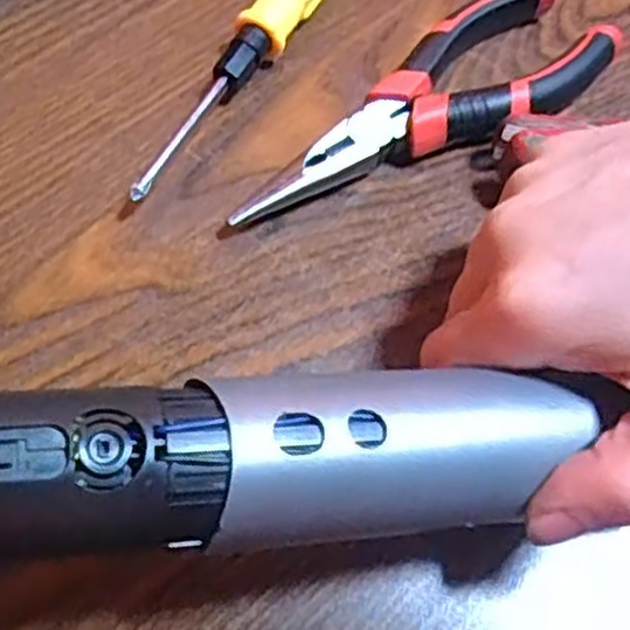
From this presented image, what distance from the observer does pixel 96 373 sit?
24.9 cm

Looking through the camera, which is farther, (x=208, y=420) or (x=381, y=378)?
(x=381, y=378)

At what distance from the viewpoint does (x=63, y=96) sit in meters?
0.294

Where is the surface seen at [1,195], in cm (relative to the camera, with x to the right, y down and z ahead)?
(-10.4, -4.0, 27.3)

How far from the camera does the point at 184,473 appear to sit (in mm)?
176

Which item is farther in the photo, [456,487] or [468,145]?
[468,145]

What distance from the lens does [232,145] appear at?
0.956 ft

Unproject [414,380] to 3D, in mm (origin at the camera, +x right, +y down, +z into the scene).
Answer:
(25, 16, 215)

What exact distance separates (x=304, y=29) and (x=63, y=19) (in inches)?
3.63

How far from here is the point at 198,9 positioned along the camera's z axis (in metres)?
0.319

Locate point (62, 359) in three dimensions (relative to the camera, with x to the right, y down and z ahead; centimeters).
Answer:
(-7.6, 1.3, 25.0)

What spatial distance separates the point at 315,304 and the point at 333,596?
3.41 inches

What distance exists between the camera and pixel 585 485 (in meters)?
0.196

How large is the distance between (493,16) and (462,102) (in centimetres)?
5.0

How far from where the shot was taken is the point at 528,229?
209mm

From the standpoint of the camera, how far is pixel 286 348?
0.849 ft

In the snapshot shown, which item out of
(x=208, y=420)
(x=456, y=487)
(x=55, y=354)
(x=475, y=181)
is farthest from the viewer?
(x=475, y=181)

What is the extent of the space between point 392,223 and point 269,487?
0.121 meters

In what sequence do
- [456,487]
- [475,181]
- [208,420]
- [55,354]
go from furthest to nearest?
[475,181]
[55,354]
[456,487]
[208,420]

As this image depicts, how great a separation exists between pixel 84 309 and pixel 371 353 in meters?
0.090

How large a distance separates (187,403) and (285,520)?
34 mm

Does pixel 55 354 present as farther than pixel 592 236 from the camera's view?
Yes

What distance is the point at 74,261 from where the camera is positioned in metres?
0.265
